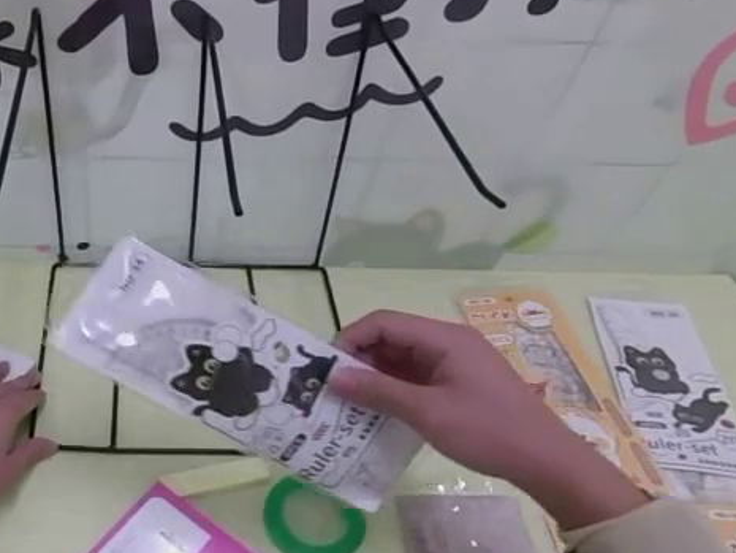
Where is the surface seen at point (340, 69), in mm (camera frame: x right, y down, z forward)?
(-19, -161, 528)

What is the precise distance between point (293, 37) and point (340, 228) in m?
0.23

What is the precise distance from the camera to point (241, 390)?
403 mm

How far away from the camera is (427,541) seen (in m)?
0.54

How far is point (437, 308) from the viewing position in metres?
0.70

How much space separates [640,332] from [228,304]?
44.0 centimetres

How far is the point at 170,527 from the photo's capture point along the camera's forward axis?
477 mm

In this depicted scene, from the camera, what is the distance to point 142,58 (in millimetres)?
486

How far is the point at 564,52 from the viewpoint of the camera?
22.45 inches

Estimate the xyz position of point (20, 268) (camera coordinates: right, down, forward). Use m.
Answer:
(-0.310, -0.007, 0.619)

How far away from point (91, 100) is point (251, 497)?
1.093 feet

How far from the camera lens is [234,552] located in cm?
48.0

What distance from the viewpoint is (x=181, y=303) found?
1.277ft

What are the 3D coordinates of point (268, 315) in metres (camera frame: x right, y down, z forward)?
(-0.052, 0.023, 0.399)

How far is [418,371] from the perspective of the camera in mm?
431
